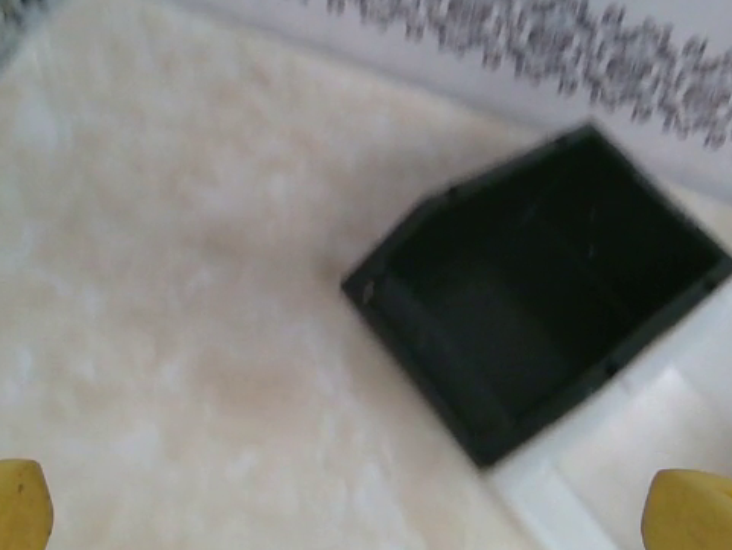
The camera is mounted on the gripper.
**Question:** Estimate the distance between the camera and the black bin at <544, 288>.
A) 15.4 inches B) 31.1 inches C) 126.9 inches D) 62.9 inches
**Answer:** A

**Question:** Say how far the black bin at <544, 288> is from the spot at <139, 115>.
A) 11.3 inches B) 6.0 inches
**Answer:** A

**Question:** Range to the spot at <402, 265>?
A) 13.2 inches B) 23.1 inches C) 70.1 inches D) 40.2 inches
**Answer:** A

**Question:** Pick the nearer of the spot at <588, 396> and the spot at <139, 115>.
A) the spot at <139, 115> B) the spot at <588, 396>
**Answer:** B

